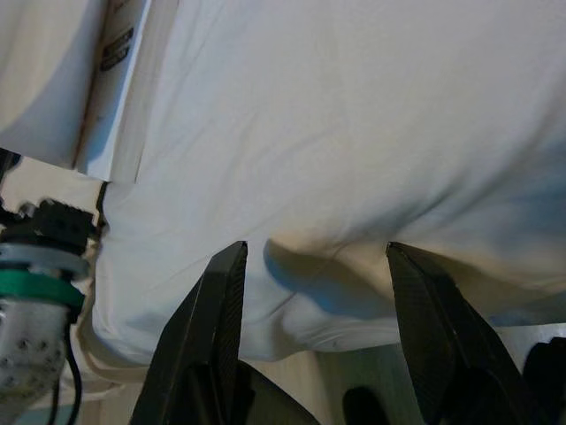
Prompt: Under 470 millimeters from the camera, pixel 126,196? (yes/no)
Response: yes

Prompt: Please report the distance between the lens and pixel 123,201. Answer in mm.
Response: 217

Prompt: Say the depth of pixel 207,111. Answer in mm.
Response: 148

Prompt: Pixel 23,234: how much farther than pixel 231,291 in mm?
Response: 135

